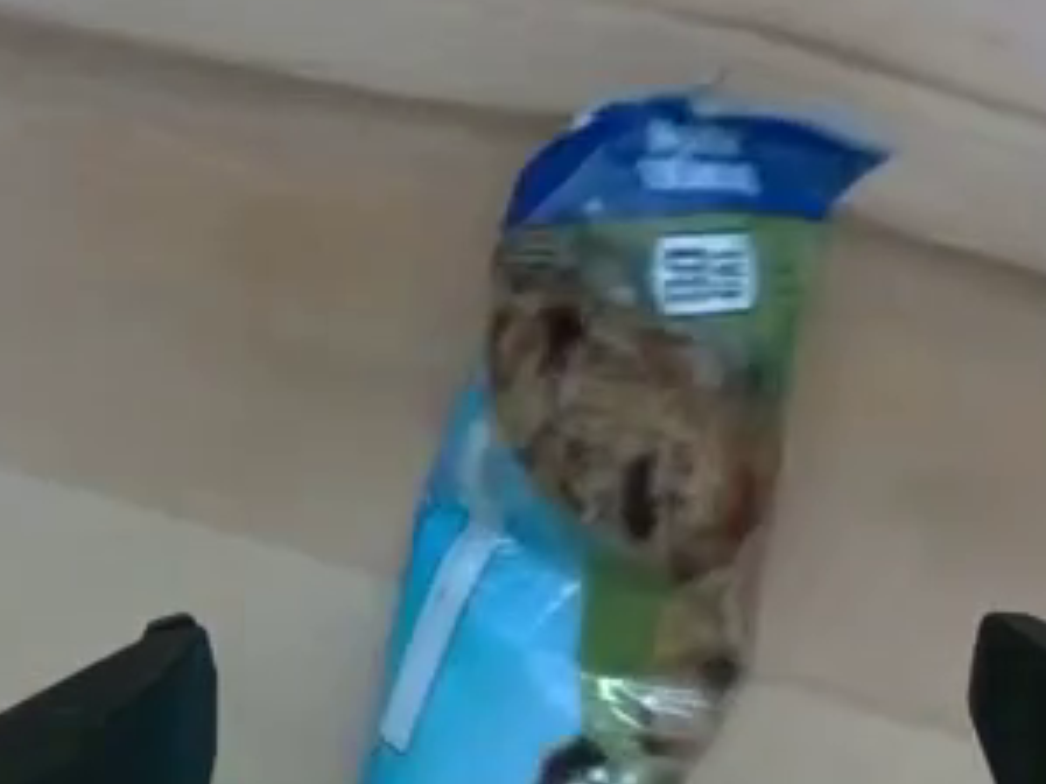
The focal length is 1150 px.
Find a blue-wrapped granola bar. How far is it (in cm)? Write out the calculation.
Position in the image: (596, 617)
Opposite edges: (400, 581), (742, 671)
Span in the image = √((742 - 400)² + (671 - 581)²) = 354 px
Physical span ≈ 3.9 cm
Distance from the camera = focal length · physical span / span in the image = 1150 · 3.9 / 354 = 12.7 cm
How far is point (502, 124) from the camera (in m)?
0.120
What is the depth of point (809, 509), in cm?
13.0
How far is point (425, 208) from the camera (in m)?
0.124
